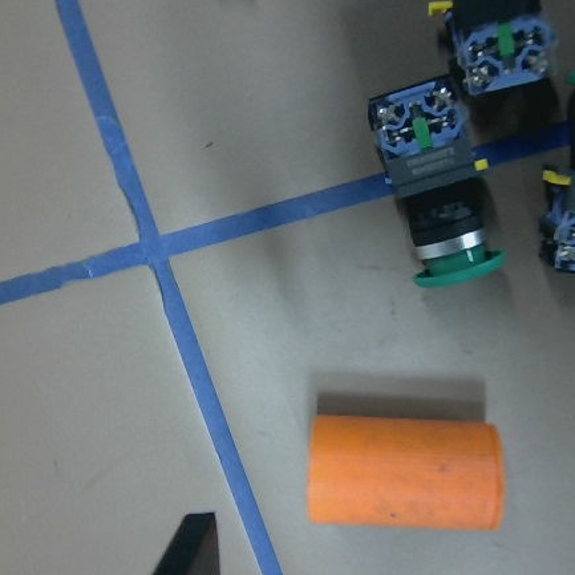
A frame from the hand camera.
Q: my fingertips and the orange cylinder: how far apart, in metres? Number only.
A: 0.092
